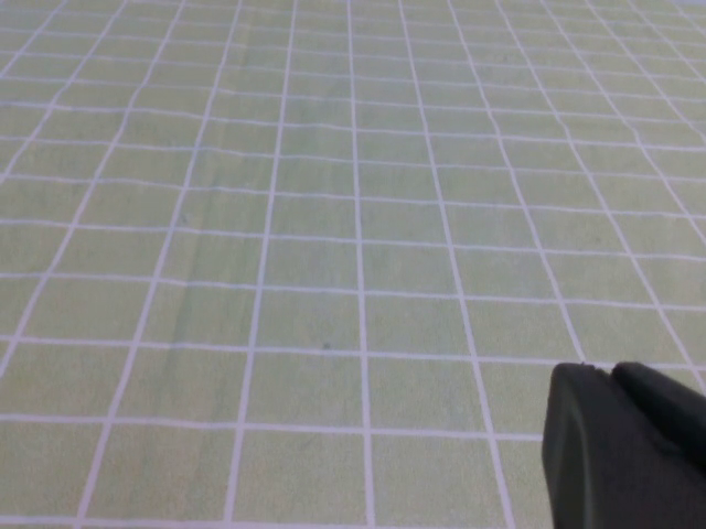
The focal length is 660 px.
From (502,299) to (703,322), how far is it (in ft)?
0.310

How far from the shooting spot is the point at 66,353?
274 mm

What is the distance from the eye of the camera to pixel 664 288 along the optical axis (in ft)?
1.099

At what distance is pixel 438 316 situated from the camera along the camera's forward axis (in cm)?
30.7

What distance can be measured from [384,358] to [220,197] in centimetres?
14.1

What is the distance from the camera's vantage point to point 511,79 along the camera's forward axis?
0.512 meters

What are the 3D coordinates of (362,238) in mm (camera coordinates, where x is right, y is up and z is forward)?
(7, 19, 348)

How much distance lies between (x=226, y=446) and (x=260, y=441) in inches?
0.49

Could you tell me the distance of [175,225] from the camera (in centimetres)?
34.4

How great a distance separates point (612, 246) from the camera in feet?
1.176

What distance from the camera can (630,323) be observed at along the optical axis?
314mm

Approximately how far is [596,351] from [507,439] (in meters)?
0.070

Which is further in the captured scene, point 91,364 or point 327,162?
point 327,162

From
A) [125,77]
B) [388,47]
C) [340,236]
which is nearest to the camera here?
[340,236]

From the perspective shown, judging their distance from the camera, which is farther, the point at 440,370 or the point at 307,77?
the point at 307,77

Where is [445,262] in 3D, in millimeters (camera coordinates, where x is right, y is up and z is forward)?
(49, 6, 337)

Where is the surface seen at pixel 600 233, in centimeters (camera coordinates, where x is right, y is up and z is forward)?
(13.8, 2.3, 36.7)

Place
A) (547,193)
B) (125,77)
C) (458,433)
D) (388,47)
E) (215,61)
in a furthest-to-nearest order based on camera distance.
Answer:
1. (388,47)
2. (215,61)
3. (125,77)
4. (547,193)
5. (458,433)

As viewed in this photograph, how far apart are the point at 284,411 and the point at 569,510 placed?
0.172 meters

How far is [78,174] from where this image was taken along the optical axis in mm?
371

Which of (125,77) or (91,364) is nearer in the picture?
(91,364)

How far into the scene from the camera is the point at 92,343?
10.98 inches

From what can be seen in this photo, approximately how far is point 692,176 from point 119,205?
1.126 ft
